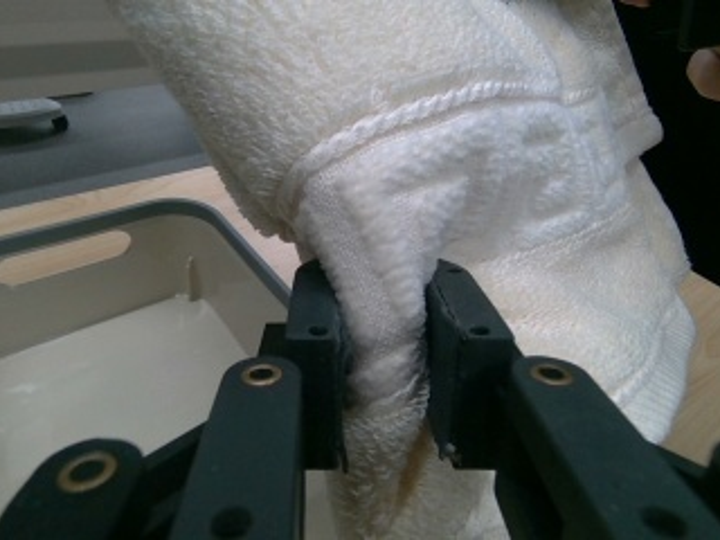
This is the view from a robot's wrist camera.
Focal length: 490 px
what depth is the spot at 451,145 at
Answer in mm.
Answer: In camera coordinates, the spot at 451,145 has a depth of 96 millimetres.
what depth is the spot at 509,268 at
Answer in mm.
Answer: In camera coordinates, the spot at 509,268 has a depth of 123 millimetres.
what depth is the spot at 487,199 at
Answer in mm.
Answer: In camera coordinates, the spot at 487,199 has a depth of 110 millimetres.
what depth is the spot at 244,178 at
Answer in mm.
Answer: In camera coordinates, the spot at 244,178 has a depth of 94 millimetres.
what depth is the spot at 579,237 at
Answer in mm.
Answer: In camera coordinates, the spot at 579,237 has a depth of 139 millimetres.
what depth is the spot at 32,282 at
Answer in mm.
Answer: In camera coordinates, the spot at 32,282 has a depth of 304 millimetres.
